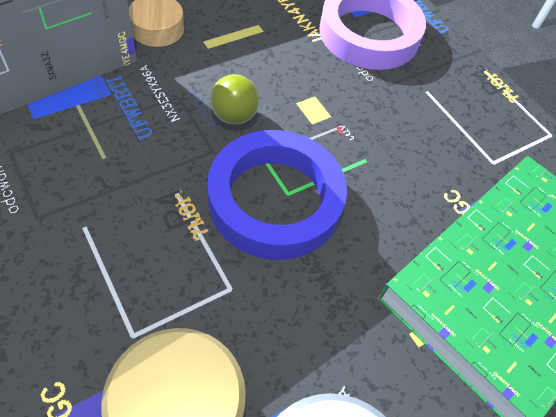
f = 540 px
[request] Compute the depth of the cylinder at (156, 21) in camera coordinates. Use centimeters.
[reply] 51.2 cm.
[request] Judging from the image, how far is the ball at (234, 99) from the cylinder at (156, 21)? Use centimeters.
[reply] 13.4 cm.
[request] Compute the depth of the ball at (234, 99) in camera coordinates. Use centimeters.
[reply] 44.8 cm.
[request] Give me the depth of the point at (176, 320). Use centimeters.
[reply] 38.0 cm.
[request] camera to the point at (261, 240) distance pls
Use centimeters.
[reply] 39.3 cm.
